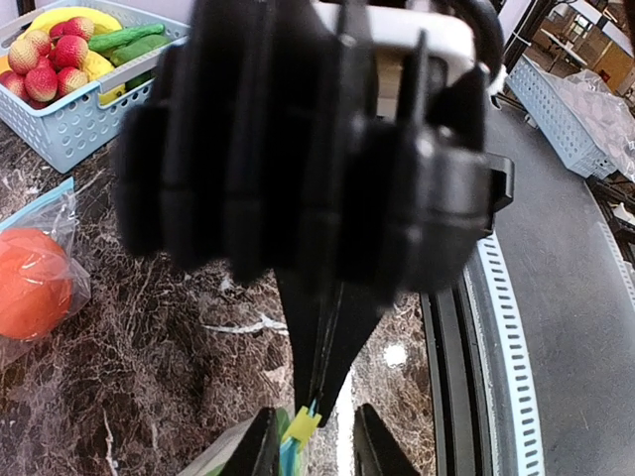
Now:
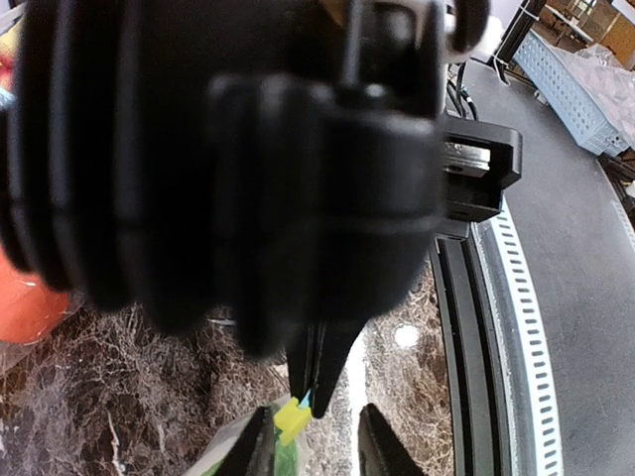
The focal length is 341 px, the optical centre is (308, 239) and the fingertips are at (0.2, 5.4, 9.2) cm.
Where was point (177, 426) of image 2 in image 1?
[170, 426]
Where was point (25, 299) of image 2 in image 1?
[30, 297]
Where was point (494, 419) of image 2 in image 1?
[476, 429]
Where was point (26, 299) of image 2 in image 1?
[31, 297]
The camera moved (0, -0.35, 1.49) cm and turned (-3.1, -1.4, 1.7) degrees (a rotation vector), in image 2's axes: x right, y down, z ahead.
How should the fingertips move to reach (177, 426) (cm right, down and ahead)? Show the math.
In image 1: (170, 426)
Lens distortion: significant, but it mostly cancels in the depth
Corrected for the turn = (170, 426) rotated by (3.1, 1.4, -1.7) degrees = (188, 405)
Parallax in y = 405 - 426 = -21 px
Pixels from centre = 405 - 239 = 166 px
Depth = (focal length · move down - pixels from centre · move ahead) / parallax = (341 · (-0.35) - 166 · 1.49) / (-21) = (-119.35 - 247.34) / (-21) = -366.69 / (-21) = 17.5 cm
Right of the camera ≈ -8.0 cm
Down from the camera ≈ 11.4 cm
From the fingertips = (right, down, depth) - fingertips = (-8.0, 11.4, 17.5) - (0.2, 5.4, 9.2) = (-8.2, 6.0, 8.3) cm
Between the fingers? no
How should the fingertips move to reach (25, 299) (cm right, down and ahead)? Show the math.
In image 1: (30, 297)
Lens distortion: too large to triangulate
Depth by eye ≈ 14.1 cm
Right of the camera ≈ -15.7 cm
Down from the camera ≈ 3.4 cm
From the fingertips = (right, down, depth) - fingertips = (-15.7, 3.4, 14.1) - (0.2, 5.4, 9.2) = (-15.9, -2.0, 4.9) cm
Between the fingers? no
